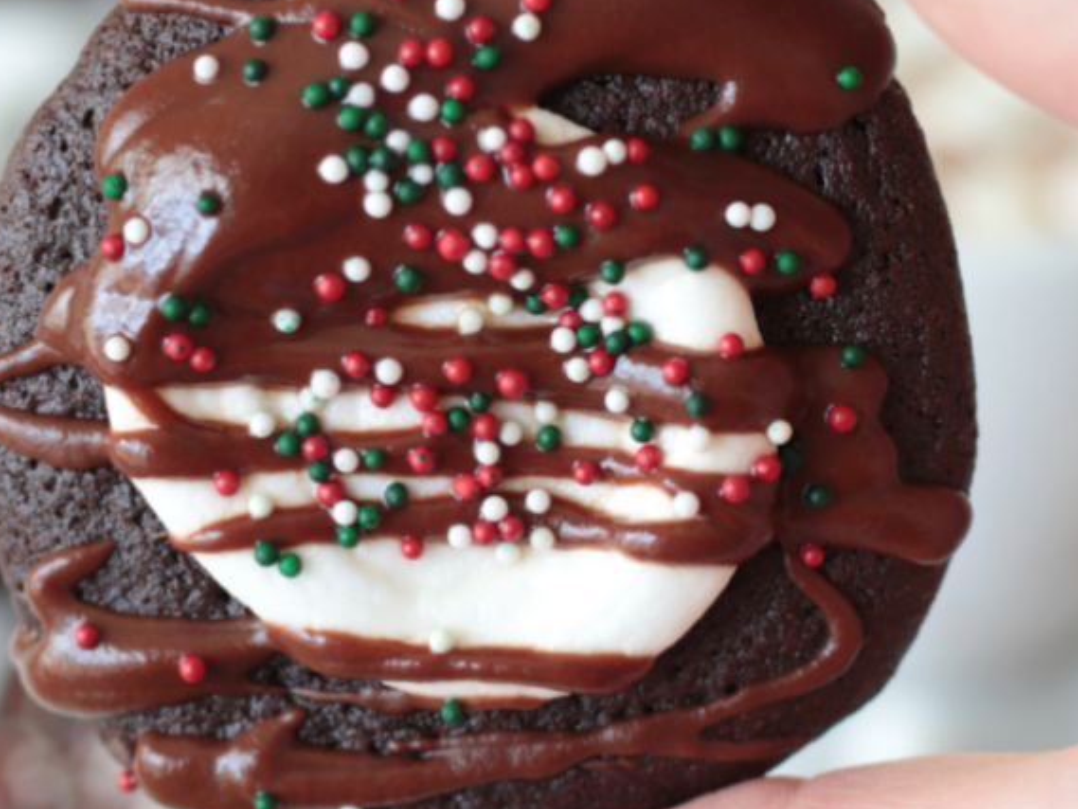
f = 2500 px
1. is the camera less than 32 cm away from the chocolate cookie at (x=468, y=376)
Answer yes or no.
Yes
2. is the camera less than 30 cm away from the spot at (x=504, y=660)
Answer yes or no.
Yes
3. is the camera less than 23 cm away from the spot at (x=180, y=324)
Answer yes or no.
Yes
